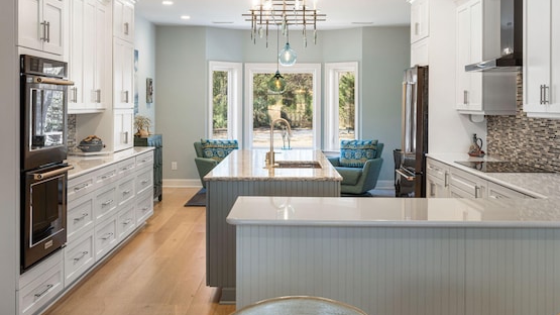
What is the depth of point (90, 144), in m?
4.910
